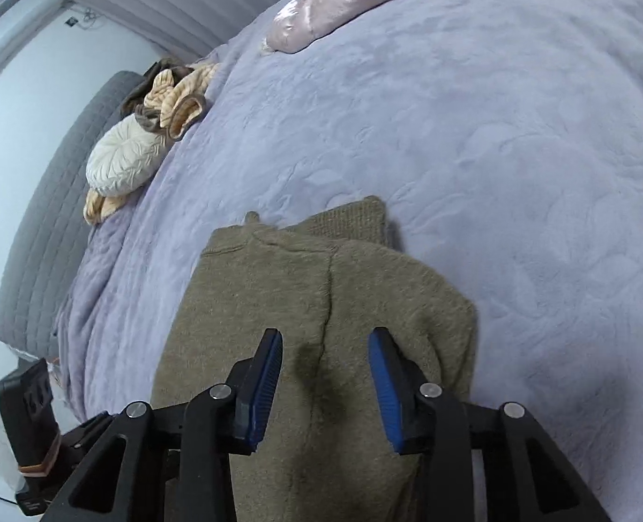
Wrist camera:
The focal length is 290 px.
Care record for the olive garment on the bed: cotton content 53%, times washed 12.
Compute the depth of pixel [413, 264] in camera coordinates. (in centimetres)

12.6cm

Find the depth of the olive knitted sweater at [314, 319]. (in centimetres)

14.3cm

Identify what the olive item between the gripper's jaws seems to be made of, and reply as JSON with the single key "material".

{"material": "knitted fabric"}

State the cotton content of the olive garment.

53% cotton

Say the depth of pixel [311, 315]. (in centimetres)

14.5cm

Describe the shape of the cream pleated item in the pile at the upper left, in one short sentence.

It is round and puffy, like a thick disc.

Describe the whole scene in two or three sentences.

A black two-jawed gripper with blue pads is over an olive garment lying on a bed with a pale lavender cover. A pile of soft items, including striped peach cloth, sits at the upper left near a grey padded headboard. A shiny pinkish item is partly visible at the top edge.

